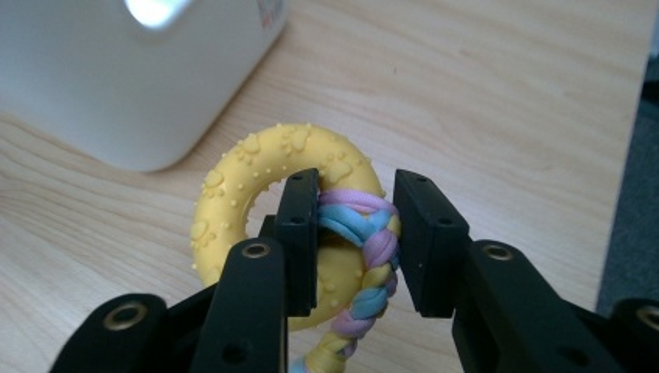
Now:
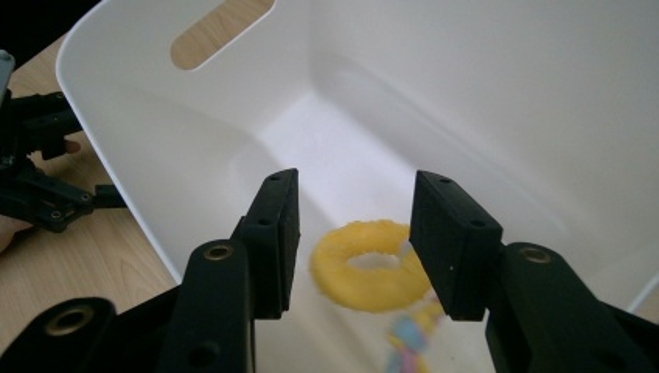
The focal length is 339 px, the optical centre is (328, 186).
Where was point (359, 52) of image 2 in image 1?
out of view
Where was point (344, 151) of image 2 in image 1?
out of view
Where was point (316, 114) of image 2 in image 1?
out of view
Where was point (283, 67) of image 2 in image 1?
out of view
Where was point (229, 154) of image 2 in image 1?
out of view
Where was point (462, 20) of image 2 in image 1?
out of view
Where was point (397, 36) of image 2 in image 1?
out of view
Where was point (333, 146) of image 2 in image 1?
out of view
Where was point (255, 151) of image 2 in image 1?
out of view
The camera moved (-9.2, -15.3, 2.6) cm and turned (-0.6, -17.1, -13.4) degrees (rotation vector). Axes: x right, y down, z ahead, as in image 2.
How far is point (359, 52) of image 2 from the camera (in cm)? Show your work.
Same point in image 1: out of view, so can't triangulate
Estimated depth ~ 28.0 cm
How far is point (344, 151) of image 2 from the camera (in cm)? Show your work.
Same point in image 1: out of view, so can't triangulate
Estimated depth ~ 27.4 cm
